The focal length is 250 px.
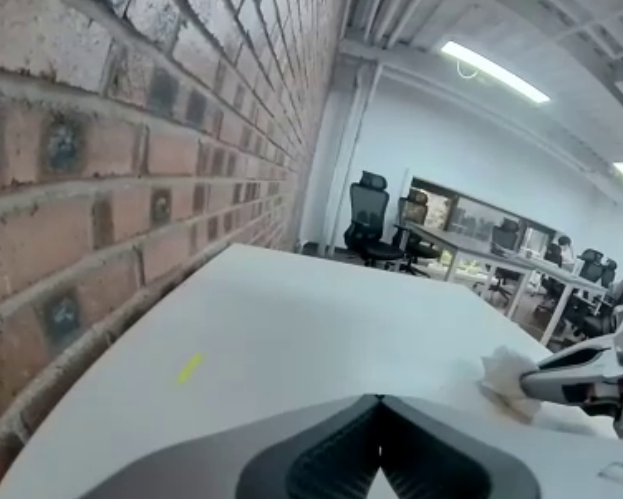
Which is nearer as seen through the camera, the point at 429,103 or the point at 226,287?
the point at 226,287

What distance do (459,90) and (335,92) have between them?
1.586 meters

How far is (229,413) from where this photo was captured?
0.541 ft

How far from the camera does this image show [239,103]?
44.2cm

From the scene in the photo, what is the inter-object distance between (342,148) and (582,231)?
15.612 feet

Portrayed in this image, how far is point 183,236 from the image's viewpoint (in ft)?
1.176

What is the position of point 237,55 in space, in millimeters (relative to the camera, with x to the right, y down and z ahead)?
(-132, -311, 361)

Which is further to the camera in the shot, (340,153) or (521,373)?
(340,153)

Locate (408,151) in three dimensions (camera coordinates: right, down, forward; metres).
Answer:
(1.272, -1.375, 3.149)

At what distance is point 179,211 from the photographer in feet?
1.100

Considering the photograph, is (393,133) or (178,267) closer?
(178,267)

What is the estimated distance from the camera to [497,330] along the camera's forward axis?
347mm

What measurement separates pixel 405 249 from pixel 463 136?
6.422ft

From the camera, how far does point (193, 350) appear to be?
224 millimetres

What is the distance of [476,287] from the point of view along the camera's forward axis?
10.258 feet

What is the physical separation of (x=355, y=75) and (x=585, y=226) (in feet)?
16.230

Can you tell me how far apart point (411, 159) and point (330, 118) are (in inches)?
48.61

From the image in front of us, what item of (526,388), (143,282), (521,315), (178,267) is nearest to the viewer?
(526,388)

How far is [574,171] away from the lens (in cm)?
281.7

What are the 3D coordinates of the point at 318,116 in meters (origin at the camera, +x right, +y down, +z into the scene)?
(0.034, -1.345, 2.429)

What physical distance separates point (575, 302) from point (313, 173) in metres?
3.612

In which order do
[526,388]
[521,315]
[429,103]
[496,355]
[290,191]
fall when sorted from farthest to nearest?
[429,103]
[521,315]
[290,191]
[496,355]
[526,388]

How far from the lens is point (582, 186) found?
2.841m
